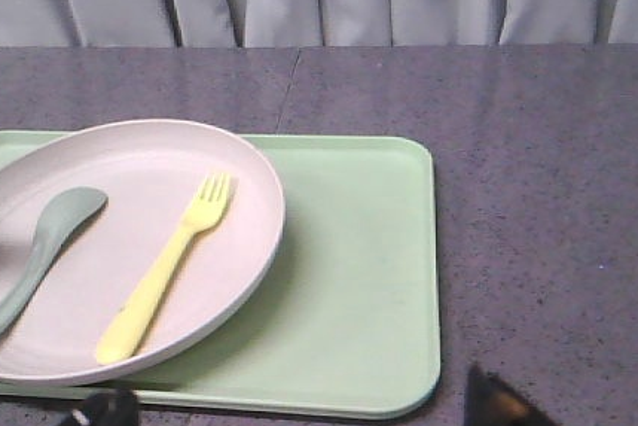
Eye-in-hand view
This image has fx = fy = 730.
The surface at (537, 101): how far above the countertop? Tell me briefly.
It's 0.0 cm up.

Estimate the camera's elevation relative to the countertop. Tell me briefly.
It's 30.0 cm up.

